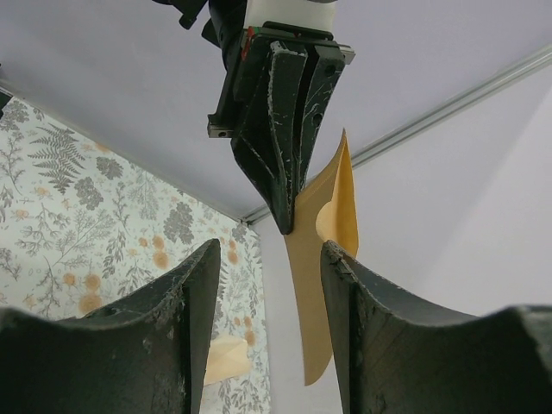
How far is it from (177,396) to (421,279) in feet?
2.365

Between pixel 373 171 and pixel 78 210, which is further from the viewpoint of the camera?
pixel 373 171

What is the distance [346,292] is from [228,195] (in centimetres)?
93.0

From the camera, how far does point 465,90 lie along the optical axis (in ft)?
2.656

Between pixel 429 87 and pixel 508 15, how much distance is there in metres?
0.188

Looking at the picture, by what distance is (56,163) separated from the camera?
0.638m

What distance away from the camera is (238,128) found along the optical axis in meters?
0.254

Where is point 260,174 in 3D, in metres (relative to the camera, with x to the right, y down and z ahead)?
(-0.011, -0.025, 0.256)

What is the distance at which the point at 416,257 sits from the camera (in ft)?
2.423

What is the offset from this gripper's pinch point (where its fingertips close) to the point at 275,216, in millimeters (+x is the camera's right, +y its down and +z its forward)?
(3, -11, 98)

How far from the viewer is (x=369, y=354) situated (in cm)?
7.7

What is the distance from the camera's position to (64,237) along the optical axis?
589 mm

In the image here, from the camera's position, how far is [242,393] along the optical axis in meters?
0.749

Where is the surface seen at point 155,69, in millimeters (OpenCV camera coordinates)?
(-239, -278, 674)

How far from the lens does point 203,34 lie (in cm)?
31.1

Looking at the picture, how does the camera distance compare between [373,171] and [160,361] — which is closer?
[160,361]

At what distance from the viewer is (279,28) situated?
0.208 metres

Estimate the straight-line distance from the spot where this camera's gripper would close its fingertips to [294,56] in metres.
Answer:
0.118

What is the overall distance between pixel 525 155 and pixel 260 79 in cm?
70.7

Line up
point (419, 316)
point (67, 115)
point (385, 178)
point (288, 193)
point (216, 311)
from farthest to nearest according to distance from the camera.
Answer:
point (385, 178)
point (216, 311)
point (67, 115)
point (288, 193)
point (419, 316)

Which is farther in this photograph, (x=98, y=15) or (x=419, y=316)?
(x=98, y=15)

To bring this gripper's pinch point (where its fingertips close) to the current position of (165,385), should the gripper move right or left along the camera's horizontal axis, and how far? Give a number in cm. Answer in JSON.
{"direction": "left", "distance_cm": 2.2}

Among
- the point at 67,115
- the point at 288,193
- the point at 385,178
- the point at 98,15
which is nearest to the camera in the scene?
the point at 288,193

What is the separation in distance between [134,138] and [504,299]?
836mm

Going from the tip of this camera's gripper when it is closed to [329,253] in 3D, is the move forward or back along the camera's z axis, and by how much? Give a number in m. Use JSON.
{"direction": "back", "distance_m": 0.020}

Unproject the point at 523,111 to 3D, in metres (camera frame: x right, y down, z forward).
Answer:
(0.541, -0.210, 0.727)
